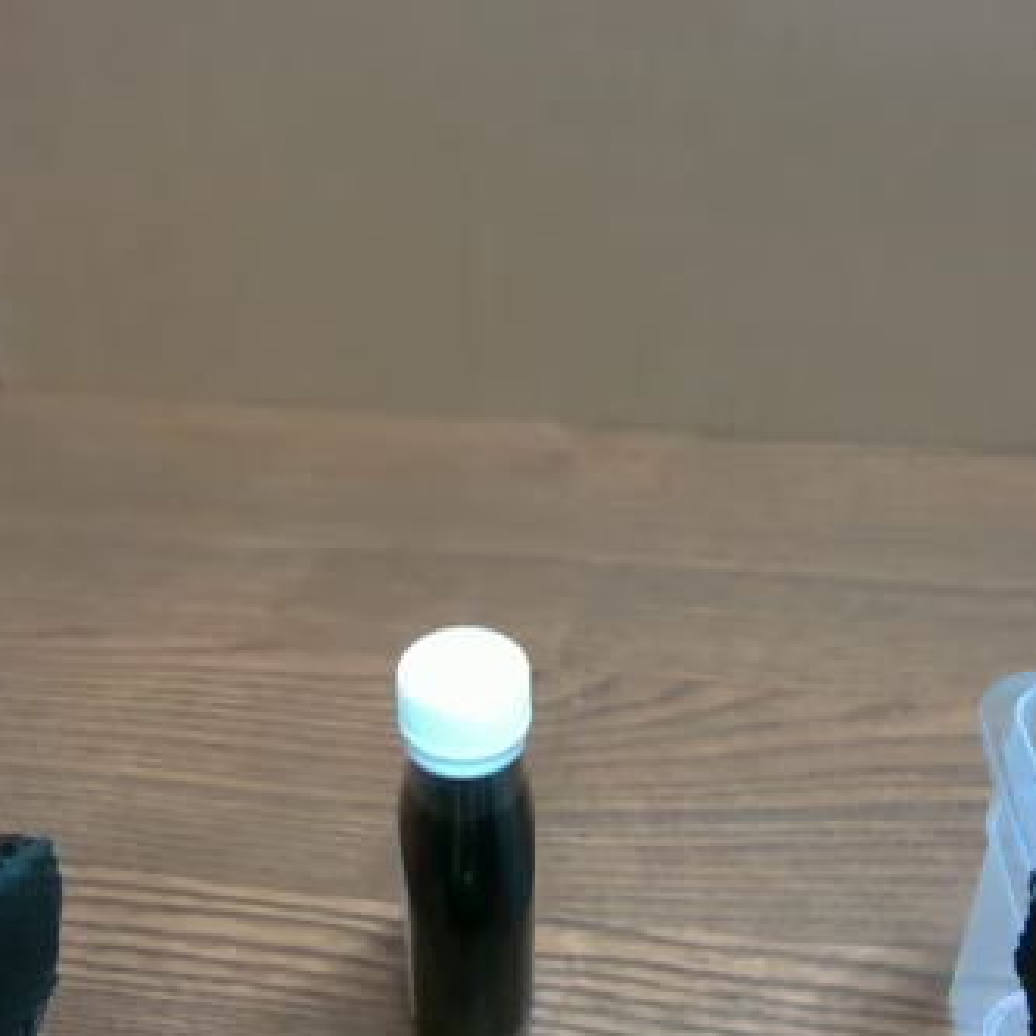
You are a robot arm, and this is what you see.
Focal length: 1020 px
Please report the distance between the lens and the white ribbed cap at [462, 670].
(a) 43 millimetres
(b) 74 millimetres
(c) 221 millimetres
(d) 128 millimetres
(c) 221 millimetres
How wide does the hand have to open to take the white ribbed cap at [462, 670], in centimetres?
2.9 centimetres.
